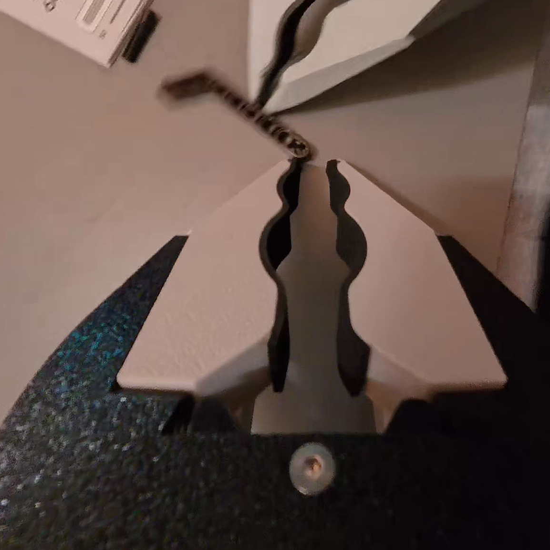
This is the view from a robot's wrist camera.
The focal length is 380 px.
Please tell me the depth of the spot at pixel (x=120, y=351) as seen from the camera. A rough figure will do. 8 cm
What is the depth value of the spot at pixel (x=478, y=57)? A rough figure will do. 14 cm
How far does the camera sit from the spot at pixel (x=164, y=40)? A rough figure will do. 15 cm
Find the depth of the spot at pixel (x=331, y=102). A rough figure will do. 15 cm
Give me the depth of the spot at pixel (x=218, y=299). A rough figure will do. 8 cm
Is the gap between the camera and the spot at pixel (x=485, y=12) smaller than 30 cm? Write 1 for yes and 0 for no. 1
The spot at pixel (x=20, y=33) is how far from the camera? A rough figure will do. 16 cm
